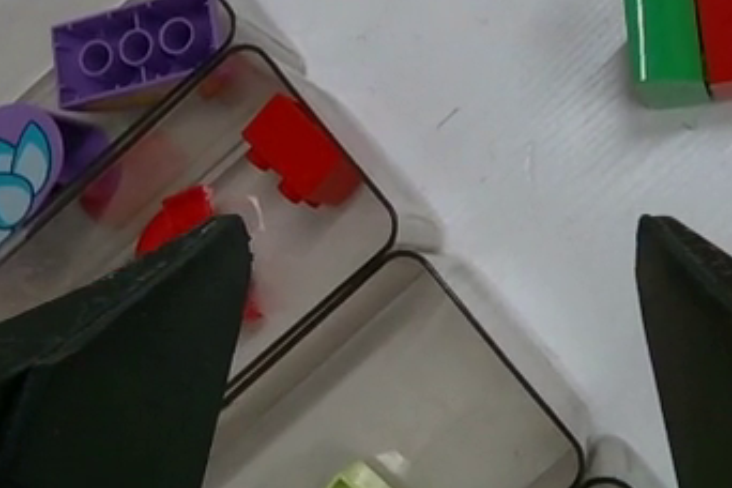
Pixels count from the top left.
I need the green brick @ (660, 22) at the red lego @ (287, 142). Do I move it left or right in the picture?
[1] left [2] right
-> [1]
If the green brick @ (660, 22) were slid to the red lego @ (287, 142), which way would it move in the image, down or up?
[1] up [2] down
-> [2]
